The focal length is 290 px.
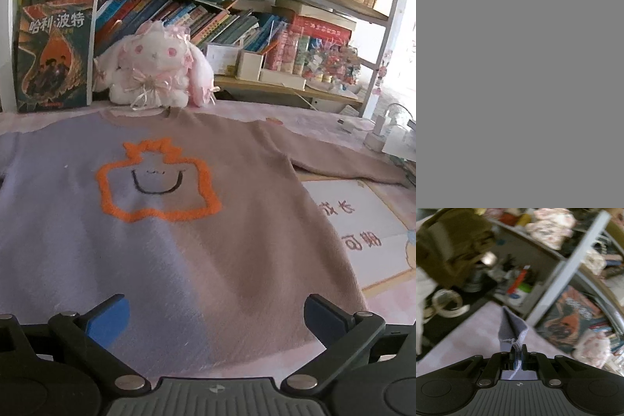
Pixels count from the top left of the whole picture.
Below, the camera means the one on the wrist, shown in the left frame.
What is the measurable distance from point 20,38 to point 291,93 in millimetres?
639

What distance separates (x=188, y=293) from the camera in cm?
22.4

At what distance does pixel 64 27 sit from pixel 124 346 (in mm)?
551

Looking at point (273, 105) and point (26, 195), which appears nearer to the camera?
point (26, 195)

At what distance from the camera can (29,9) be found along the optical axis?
401 mm

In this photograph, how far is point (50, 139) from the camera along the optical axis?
39.2cm

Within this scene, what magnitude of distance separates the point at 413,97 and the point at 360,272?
3.939 ft

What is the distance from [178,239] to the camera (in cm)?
27.5

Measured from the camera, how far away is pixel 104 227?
27.0 centimetres

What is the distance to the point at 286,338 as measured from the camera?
20.9 centimetres

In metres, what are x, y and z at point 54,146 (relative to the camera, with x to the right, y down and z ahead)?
(-0.222, -0.092, 0.376)

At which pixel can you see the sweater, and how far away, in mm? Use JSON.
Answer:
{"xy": [154, 241], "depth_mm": 262}

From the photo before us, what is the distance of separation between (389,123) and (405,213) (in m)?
0.269

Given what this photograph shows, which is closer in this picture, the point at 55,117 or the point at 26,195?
the point at 26,195

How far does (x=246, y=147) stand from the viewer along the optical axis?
0.446 metres

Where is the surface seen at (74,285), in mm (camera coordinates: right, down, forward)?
(-109, 62, 214)

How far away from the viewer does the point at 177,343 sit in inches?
7.57

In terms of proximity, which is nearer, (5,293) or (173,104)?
(5,293)
